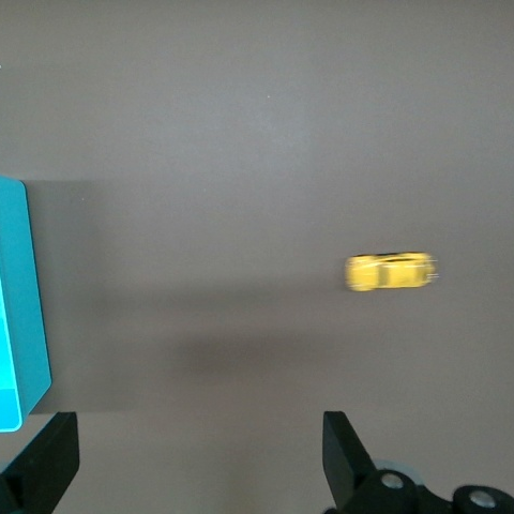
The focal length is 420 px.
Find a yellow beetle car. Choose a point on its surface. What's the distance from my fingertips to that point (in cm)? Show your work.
Where the fingertips would meet: pixel (202, 418), depth ≈ 16.4 cm
Yellow beetle car: pixel (411, 268), depth ≈ 53.9 cm
Ahead = object depth − fingertip depth = 53.9 − 16.4 = 37.5 cm
Right of the fingertips ≈ 25.0 cm
Down from the fingertips ≈ -5.4 cm
Distance = √(ahead² + right² + down²) = √(37.5² + 25.0² + (-5.4)²) = 45.4 cm
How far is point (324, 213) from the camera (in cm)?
55.6
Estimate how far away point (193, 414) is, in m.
0.611
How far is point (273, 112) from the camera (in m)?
0.537
